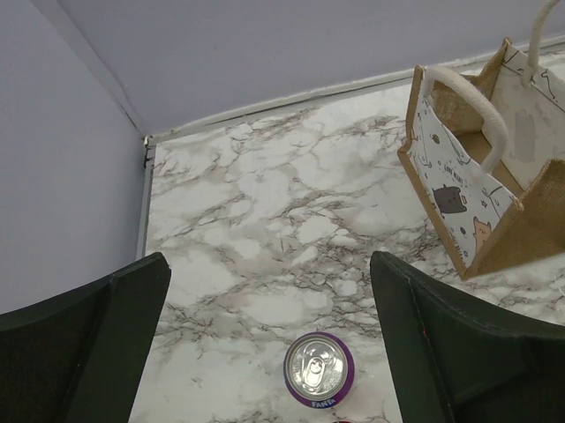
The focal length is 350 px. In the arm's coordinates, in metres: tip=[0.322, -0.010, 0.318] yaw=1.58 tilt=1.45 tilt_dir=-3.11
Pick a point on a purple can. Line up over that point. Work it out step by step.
Purple can: pixel (319, 366)
Spot straight below the gripper: (317, 352)
Gap right in the image ≈ 0.000 m
Gap up in the image ≈ -0.011 m
Image right, in the arm's axes = (cos(yaw), sin(yaw)) = (cos(1.58), sin(1.58)) = (-0.009, 1.000)
Image up, in the arm's axes = (-sin(yaw), cos(yaw)) = (-1.000, -0.009)
Move = gap right · image right + gap up · image up = 0.000 · (-0.009, 1.000) + (-0.011) · (-1.000, -0.009) = (0.011, 0.000) m
Goal = tip + move = (0.322, -0.010) + (0.011, 0.000) = (0.333, -0.010) m
Length of the move = √(0.011² + 0.000²) = 0.011 m
Lined up already (within 0.02 m)? 0.011 < 0.02, so yes
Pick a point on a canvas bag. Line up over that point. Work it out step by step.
Canvas bag: pixel (489, 204)
Spot straight below the gripper: (317, 352)
Gap right in the image ≈ 0.177 m
Gap up in the image ≈ 0.126 m
Image right, in the arm's axes = (cos(yaw), sin(yaw)) = (cos(1.58), sin(1.58)) = (-0.009, 1.000)
Image up, in the arm's axes = (-sin(yaw), cos(yaw)) = (-1.000, -0.009)
Move = gap right · image right + gap up · image up = 0.177 · (-0.009, 1.000) + 0.126 · (-1.000, -0.009) = (-0.128, 0.176) m
Goal = tip + move = (0.322, -0.010) + (-0.128, 0.176) = (0.194, 0.166) m
Length of the move = √((-0.128)² + 0.176²) = 0.218 m
Lined up already (within 0.02 m)? 0.218 ≥ 0.02, so no
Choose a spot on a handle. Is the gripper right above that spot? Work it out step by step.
Handle: pixel (448, 77)
Spot straight below the gripper: (317, 352)
Gap right in the image ≈ 0.127 m
Gap up in the image ≈ 0.170 m
Image right, in the arm's axes = (cos(yaw), sin(yaw)) = (cos(1.58), sin(1.58)) = (-0.009, 1.000)
Image up, in the arm's axes = (-sin(yaw), cos(yaw)) = (-1.000, -0.009)
Move = gap right · image right + gap up · image up = 0.127 · (-0.009, 1.000) + 0.170 · (-1.000, -0.009) = (-0.171, 0.125) m
Goal = tip + move = (0.322, -0.010) + (-0.171, 0.125) = (0.151, 0.115) m
Length of the move = √((-0.171)² + 0.125²) = 0.212 m
Lined up (within 0.02 m)? 0.212 ≥ 0.02, so no
